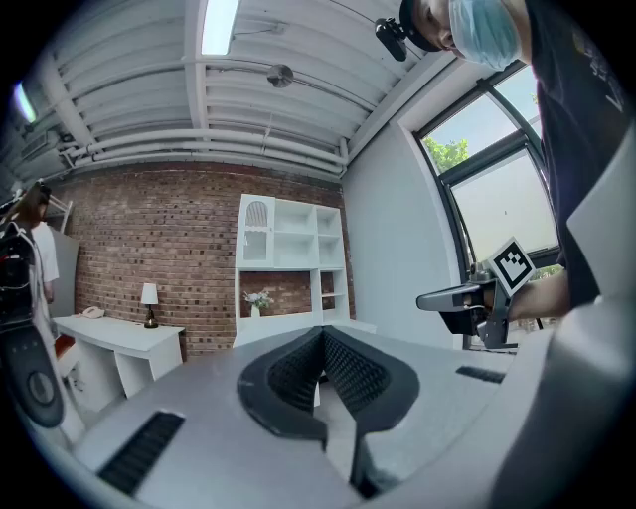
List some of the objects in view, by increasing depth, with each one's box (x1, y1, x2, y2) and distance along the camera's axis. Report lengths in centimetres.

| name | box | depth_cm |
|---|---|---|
| white desk | [233, 312, 377, 348] | 109.4 |
| white cabinet | [236, 195, 275, 268] | 118.0 |
| flower bouquet | [244, 291, 274, 317] | 118.4 |

